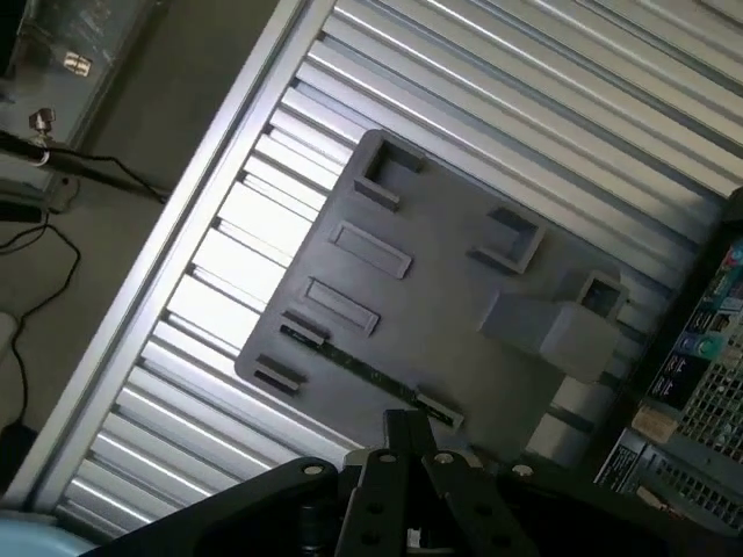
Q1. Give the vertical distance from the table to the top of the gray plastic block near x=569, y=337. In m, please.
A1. 0.146

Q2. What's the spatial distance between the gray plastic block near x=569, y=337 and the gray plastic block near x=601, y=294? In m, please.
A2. 0.137

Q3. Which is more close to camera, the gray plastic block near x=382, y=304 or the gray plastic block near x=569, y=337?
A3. gray plastic block near x=569, y=337

